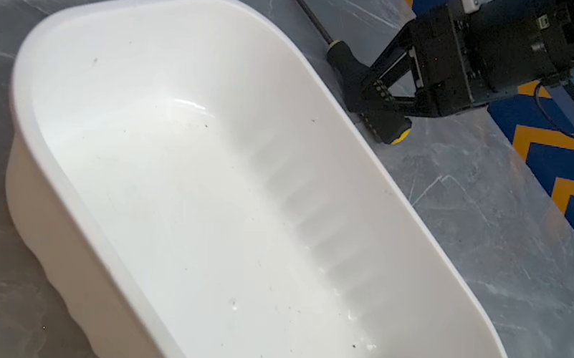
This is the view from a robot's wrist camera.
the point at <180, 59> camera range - 0.254 m
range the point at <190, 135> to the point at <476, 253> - 0.282 m
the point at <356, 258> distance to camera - 0.289 m
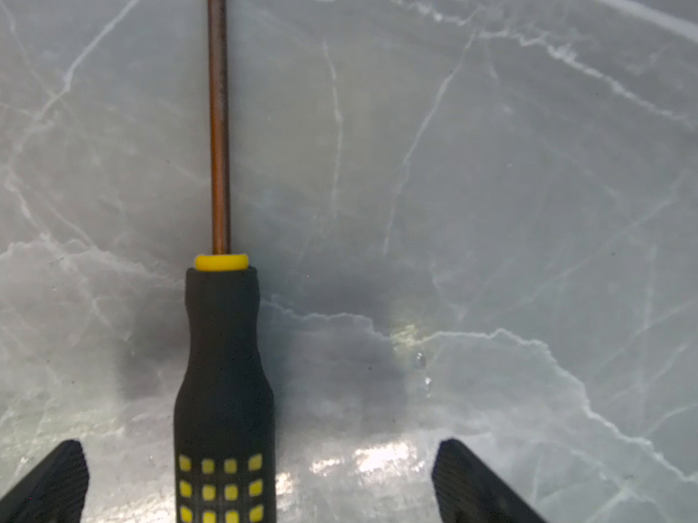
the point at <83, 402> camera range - 0.100 m
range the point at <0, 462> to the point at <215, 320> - 0.082 m
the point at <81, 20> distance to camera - 0.088 m
